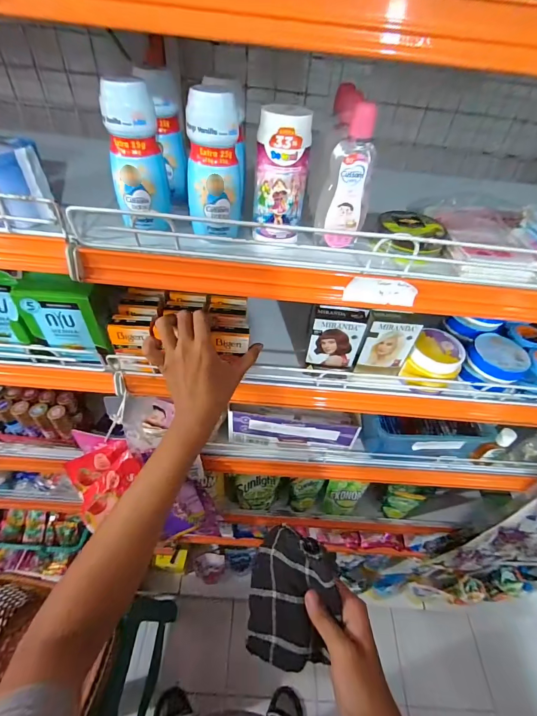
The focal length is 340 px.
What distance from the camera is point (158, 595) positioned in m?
1.20

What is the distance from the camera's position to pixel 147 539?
1.165ft

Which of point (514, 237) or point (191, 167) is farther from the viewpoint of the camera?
point (514, 237)

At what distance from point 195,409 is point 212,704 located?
126.1cm

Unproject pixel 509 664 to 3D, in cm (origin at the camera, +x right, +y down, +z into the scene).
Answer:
(81.2, 103.2, 113.9)

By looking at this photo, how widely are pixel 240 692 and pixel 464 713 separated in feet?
2.33

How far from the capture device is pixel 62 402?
0.65 meters

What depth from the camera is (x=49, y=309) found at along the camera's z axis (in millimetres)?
424

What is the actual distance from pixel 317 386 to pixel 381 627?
3.905 ft

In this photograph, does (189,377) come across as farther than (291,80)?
No

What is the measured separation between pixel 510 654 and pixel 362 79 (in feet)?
5.62

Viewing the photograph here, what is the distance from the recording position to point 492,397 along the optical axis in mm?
495

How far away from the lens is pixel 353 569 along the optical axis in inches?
44.68

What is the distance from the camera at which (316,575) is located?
1.082 ft

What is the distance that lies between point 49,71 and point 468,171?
70.6 centimetres

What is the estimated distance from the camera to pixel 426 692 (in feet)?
3.58

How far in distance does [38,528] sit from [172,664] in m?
0.63

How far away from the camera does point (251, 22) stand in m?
0.28

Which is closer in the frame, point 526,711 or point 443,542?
point 443,542

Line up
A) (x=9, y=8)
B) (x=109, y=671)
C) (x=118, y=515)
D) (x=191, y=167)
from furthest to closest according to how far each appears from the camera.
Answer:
(x=109, y=671) → (x=118, y=515) → (x=191, y=167) → (x=9, y=8)

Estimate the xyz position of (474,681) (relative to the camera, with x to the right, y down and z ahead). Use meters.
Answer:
(0.680, 1.068, 1.115)

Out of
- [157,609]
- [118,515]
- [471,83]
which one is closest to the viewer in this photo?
[118,515]

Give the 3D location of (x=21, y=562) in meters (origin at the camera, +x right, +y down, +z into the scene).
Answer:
(-0.859, 0.711, 1.177)
